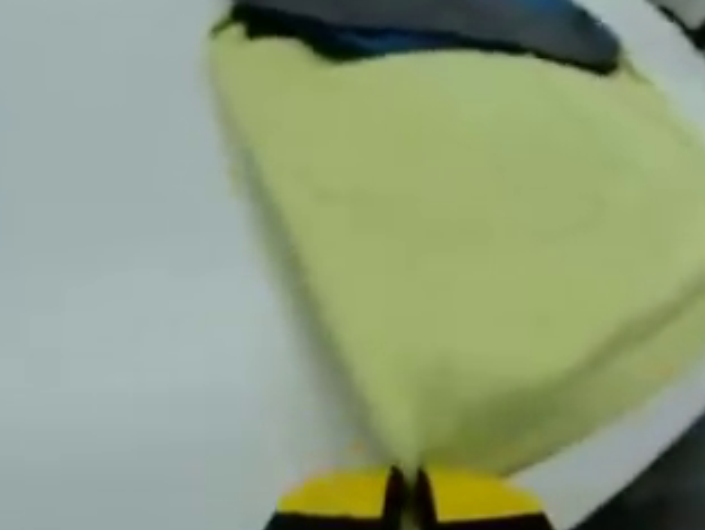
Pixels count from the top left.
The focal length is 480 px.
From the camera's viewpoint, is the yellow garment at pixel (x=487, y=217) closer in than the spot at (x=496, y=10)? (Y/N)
Y

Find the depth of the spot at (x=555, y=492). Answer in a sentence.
The spot at (x=555, y=492) appears at a camera distance of 5.3 inches.

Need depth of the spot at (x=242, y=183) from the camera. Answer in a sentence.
In camera coordinates, the spot at (x=242, y=183) has a depth of 6.8 inches.

